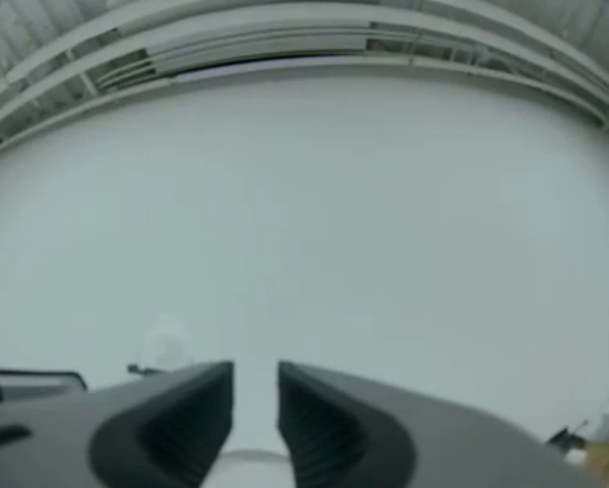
Measure the spot at column 166, row 364 to the spot at column 179, row 251, straight line. [mm] Digits only.
Answer:
362
Find the distance between the spot at column 166, row 364 and the camera. [mm] Digits only.
Answer:
498
From the camera, how far is the spot at column 179, row 251? [mm] Digits only.
Answer:
705
Please tell me the depth of the spot at column 54, row 345 as seen from the camera. [mm] Digits only.
Answer:
507
what is distance of the spot at column 414, row 56 to the camera
[mm] Digits only.
Answer:
1190
In this picture, how far from the camera is the spot at column 76, row 182? [mm] Digits only.
Answer:
813
what's the real distance the spot at column 257, row 206 to the spot at column 429, row 195
[mm] Digits only.
Answer:
640
Camera-to-spot at column 257, row 206 range? [mm] Digits only.
Answer:
797
